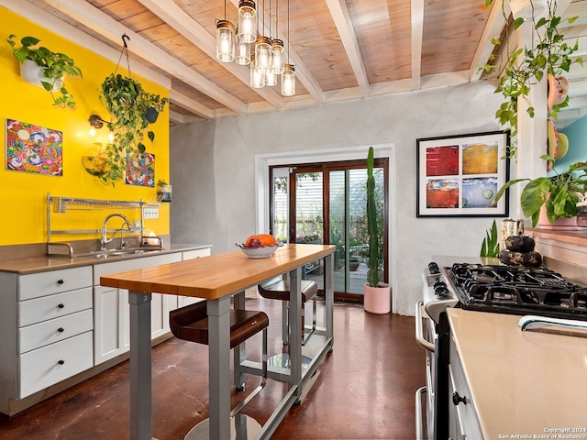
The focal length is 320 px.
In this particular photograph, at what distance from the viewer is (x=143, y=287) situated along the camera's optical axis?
1239 millimetres

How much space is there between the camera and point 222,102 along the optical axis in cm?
398

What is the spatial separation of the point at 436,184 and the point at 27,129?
3669 millimetres

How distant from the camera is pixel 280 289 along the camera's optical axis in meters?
2.35

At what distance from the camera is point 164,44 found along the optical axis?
2844 millimetres

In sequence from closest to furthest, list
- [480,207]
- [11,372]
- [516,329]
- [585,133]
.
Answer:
[516,329]
[11,372]
[585,133]
[480,207]

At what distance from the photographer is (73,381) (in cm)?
218

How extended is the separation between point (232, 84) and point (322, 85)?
1058 mm

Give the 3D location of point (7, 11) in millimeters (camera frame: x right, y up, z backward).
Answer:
(-1921, 1403, -2141)

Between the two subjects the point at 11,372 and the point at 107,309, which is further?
the point at 107,309

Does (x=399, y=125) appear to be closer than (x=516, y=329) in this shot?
No

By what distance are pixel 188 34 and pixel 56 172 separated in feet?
4.84

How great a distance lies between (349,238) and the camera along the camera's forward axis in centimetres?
415

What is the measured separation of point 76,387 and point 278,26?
3.05 m

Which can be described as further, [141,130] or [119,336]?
[141,130]

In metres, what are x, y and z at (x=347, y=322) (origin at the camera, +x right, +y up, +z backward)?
(0.58, -1.11, -3.45)

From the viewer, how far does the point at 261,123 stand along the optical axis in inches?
171

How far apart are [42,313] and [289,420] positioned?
161 centimetres

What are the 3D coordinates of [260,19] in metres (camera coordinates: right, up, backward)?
(-0.24, 1.49, -2.37)

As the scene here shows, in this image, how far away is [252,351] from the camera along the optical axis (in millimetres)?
2717

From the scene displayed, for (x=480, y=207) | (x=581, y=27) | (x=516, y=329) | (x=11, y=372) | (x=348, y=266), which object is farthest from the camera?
(x=348, y=266)

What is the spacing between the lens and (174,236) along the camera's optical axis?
497 cm

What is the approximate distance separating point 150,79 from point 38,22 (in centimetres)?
103
